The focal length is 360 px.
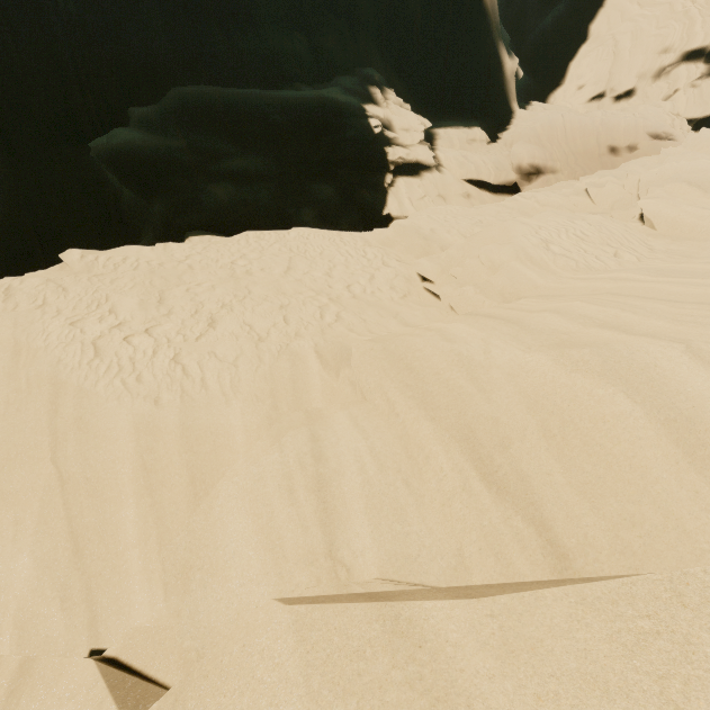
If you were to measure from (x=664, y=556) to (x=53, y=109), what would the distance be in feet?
79.0

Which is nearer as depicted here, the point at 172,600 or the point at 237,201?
the point at 172,600

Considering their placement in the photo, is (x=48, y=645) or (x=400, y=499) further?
(x=48, y=645)

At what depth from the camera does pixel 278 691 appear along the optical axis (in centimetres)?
175

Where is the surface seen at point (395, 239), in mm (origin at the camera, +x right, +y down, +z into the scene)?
(1479, -4225, 13129)

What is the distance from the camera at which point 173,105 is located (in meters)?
17.0

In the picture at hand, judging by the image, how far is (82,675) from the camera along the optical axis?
3.09m

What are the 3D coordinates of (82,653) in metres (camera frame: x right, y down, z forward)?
(-3.62, 3.97, 4.79)

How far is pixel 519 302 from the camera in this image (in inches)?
251

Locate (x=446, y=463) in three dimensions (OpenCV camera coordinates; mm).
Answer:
(907, 1075, 3583)

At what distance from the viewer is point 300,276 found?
10612 mm

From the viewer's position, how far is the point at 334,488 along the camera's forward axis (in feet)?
11.7

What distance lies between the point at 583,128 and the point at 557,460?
3089 cm

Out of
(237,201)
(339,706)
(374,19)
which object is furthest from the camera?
(374,19)

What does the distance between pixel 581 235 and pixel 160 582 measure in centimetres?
1110

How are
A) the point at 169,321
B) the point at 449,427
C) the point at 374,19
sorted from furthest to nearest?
the point at 374,19 → the point at 169,321 → the point at 449,427

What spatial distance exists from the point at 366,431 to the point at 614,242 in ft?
28.4

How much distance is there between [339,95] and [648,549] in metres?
22.8

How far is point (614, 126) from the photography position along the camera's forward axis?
83.6 ft

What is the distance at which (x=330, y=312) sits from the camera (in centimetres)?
835

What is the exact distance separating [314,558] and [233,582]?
0.72m

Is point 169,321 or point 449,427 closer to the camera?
point 449,427

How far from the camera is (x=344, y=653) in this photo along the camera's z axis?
174 centimetres
